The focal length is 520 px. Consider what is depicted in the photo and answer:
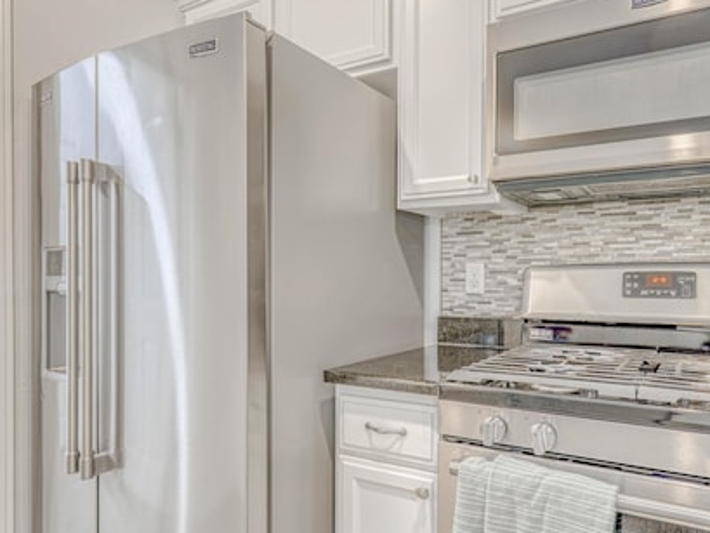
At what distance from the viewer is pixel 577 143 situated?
141 centimetres

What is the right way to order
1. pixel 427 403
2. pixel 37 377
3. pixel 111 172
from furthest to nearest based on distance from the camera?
pixel 37 377 → pixel 111 172 → pixel 427 403

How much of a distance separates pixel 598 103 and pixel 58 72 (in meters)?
1.70

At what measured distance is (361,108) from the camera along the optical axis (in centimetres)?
167

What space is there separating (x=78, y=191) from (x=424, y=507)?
1276 millimetres

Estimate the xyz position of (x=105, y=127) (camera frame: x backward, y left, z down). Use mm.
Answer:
(-1586, 682, -380)

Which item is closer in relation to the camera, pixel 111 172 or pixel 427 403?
pixel 427 403

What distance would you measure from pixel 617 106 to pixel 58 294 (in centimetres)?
179

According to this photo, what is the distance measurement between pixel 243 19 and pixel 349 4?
2.40 feet

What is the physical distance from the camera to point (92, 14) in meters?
2.13

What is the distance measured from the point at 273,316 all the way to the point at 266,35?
0.69 meters

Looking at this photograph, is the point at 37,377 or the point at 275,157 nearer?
the point at 275,157

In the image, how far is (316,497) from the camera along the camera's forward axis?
4.70 ft

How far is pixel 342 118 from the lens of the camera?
1591 millimetres

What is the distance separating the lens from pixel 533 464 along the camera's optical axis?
108 centimetres

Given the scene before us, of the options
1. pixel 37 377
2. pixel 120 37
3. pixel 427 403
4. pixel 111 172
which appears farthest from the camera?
pixel 120 37

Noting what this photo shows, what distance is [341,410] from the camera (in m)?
1.46

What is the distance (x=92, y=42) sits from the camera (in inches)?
83.6

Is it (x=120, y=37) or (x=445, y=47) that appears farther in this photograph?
(x=120, y=37)

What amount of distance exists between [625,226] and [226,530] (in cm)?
147

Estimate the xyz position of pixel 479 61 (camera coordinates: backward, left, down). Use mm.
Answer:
(-1600, -387, -620)

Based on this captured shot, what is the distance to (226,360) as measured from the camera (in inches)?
51.0

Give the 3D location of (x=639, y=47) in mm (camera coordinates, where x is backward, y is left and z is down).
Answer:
(-1323, -746, -571)
